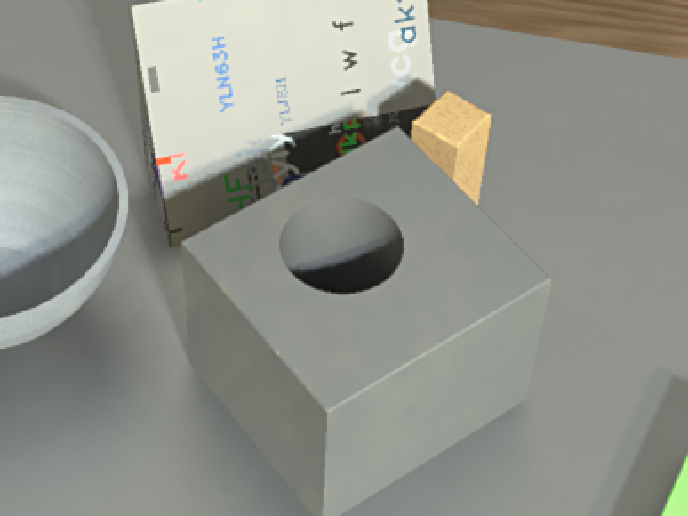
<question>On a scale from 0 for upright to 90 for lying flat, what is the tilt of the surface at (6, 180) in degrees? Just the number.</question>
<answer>34</answer>
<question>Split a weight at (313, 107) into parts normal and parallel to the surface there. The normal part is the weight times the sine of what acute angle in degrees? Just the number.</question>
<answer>29</answer>
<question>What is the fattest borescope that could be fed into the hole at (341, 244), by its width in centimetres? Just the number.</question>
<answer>3.4</answer>
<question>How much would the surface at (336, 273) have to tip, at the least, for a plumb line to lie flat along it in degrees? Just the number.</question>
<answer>0</answer>
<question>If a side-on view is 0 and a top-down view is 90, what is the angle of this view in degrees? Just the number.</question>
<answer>52</answer>
